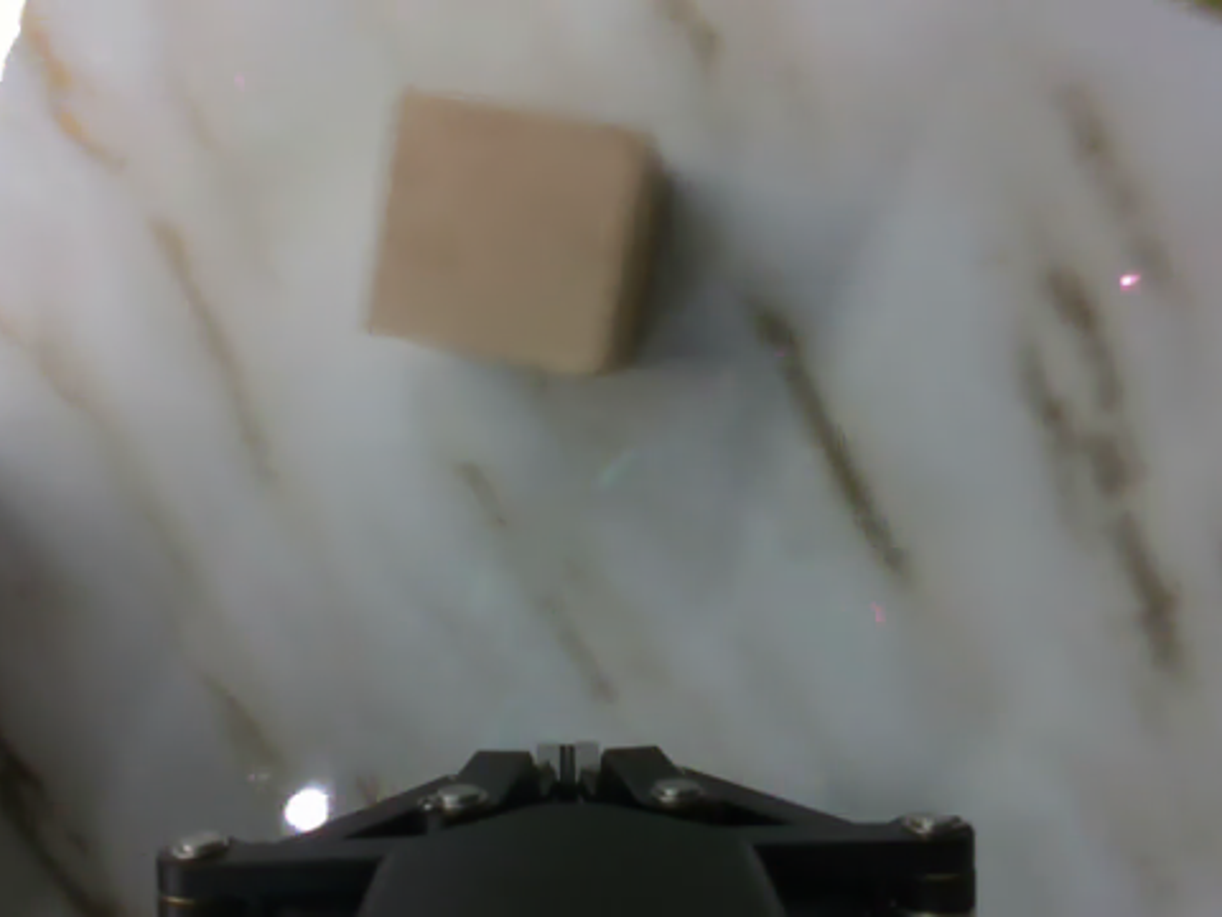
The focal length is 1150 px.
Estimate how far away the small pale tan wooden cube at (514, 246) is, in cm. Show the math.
True size ≈ 5.6 cm
Endpoints: (496, 356), (536, 115)
Size in the image = sqrt((536 - 496)^2 + (356 - 115)^2) = 244 px
Distance from the camera = focal length * true size / size in the image = 1150 * 5.6 / 244 = 26.4 cm
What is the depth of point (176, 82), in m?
0.338
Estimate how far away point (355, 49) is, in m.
0.329
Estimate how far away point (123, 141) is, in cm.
34.2
